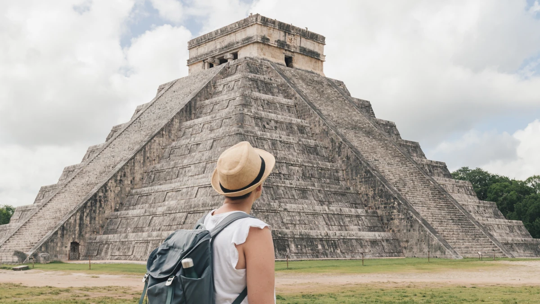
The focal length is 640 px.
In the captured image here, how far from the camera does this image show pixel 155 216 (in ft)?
75.5

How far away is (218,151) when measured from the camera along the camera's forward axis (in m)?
23.6

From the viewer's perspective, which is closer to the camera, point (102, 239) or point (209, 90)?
point (102, 239)

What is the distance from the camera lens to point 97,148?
3222 centimetres

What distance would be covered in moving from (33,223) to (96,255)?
3.99 m

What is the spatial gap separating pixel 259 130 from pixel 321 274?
29.8 feet

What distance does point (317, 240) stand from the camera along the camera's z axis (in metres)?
22.0

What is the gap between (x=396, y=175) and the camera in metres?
26.7

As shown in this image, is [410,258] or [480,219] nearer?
[410,258]

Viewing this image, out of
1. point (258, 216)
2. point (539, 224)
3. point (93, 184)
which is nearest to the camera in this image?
point (258, 216)

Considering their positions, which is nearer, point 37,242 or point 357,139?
point 37,242

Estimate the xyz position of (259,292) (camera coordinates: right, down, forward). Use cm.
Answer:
(-5, 70, 316)

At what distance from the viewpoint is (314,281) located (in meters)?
15.0

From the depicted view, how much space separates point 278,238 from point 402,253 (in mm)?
5680

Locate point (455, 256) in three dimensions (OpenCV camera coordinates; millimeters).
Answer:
(6468, 3638, 22141)

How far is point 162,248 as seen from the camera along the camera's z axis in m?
3.24

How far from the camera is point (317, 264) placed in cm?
1950

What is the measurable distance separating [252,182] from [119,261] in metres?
19.6

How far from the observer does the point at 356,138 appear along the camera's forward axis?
2828 centimetres

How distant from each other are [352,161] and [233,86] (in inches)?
257

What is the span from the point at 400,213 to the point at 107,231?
11.3m

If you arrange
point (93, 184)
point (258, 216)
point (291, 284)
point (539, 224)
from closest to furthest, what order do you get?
point (291, 284) → point (258, 216) → point (93, 184) → point (539, 224)

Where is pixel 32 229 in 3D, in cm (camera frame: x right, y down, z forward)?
(-947, 308, 2530)
